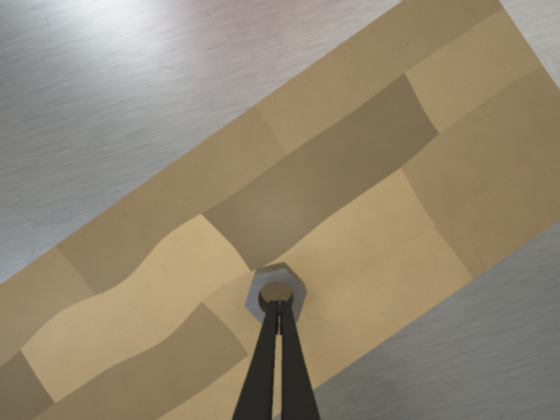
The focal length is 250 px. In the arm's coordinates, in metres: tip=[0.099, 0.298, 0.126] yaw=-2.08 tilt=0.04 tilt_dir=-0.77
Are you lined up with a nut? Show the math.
Nut: at (272, 275)
Going straight down, the gripper lands at: (279, 295)
Gap right in the image ~ -0.006 m
Gap up in the image ~ 0.021 m
Image right, in the arm's axes = (cos(yaw), sin(yaw)) = (cos(-2.08), sin(-2.08)) = (-0.487, -0.873)
Image up, in the arm's axes = (-sin(yaw), cos(yaw)) = (0.873, -0.487)
Move = gap right * image right + gap up * image up = -0.006 * (-0.487, -0.873) + 0.021 * (0.873, -0.487) = (0.021, -0.005) m
Goal = tip + move = (0.099, 0.298) + (0.021, -0.005) = (0.120, 0.293) m
Length of the move = sqrt(0.021**2 + (-0.005)**2) = 0.022 m
Lined up (within 0.02 m)? 0.022 >= 0.02, so no
